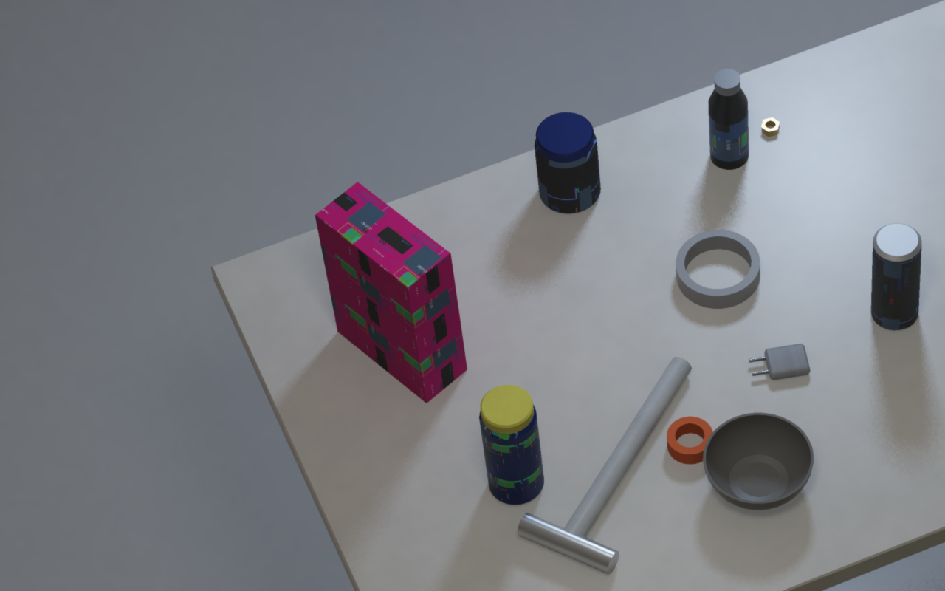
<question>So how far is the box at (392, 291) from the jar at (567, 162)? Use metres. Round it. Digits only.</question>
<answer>0.3</answer>
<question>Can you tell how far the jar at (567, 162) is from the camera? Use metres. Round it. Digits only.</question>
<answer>3.6</answer>
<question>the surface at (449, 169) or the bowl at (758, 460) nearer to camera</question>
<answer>bowl at (758, 460)</answer>
